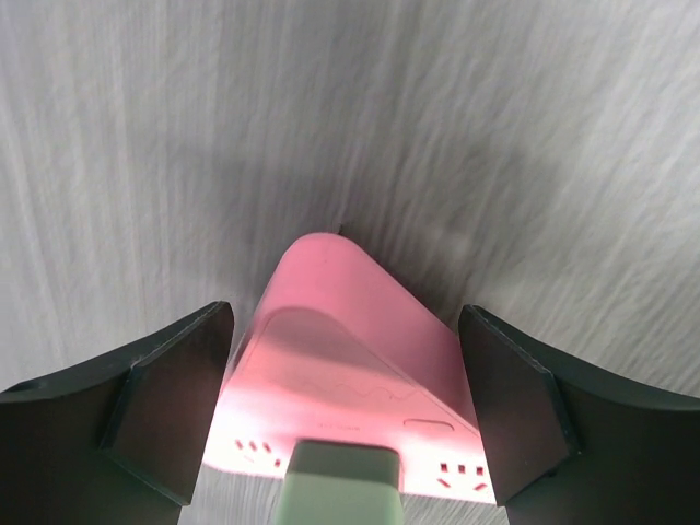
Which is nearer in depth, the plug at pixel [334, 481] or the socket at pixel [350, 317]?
socket
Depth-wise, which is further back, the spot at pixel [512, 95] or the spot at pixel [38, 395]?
spot at pixel [512, 95]
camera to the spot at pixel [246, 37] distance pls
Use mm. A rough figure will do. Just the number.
129
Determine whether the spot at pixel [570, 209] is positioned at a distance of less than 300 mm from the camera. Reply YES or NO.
YES
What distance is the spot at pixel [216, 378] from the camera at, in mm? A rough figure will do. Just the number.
133
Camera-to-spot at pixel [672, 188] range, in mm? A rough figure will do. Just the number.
125
